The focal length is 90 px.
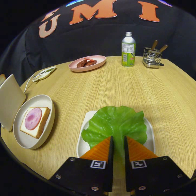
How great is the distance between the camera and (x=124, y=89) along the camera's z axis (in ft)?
0.862

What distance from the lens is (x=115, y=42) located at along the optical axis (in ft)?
1.735

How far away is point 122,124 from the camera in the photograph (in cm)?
14.7

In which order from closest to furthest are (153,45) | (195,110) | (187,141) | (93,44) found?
(187,141)
(195,110)
(153,45)
(93,44)

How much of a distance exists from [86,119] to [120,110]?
79 millimetres

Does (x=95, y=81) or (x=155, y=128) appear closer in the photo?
(x=155, y=128)

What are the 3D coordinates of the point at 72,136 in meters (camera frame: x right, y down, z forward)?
(-0.061, 0.093, 0.172)

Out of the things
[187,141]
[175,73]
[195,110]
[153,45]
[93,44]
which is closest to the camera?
[187,141]

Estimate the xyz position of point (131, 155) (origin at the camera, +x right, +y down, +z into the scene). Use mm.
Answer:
(33, 75, 77)

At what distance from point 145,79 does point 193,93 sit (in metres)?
0.206

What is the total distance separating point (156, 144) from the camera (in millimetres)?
118

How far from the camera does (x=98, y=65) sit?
0.399 metres

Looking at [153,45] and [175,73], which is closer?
[153,45]

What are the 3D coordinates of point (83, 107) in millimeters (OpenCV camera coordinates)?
(-38, 28, 233)

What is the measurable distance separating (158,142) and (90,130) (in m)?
0.135

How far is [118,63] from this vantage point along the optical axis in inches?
18.01

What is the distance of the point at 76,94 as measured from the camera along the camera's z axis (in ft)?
0.926

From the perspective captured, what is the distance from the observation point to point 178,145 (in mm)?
97

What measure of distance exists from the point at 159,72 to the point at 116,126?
0.358m

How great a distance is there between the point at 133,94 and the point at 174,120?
14.0cm

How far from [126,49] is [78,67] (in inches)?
9.38

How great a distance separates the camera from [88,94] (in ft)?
0.888

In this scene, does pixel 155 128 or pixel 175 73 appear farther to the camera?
pixel 175 73
